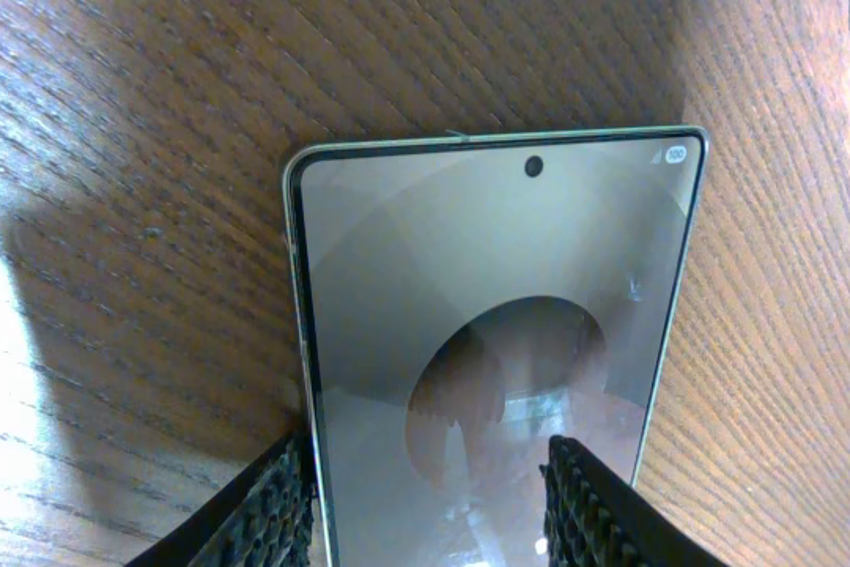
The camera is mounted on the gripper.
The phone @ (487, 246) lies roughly 42 mm from the fingertips.
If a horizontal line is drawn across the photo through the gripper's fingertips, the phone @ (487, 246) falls above it.
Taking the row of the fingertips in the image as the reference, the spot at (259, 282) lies above it.
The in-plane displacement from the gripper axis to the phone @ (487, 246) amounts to 9 mm to the right and 41 mm up.
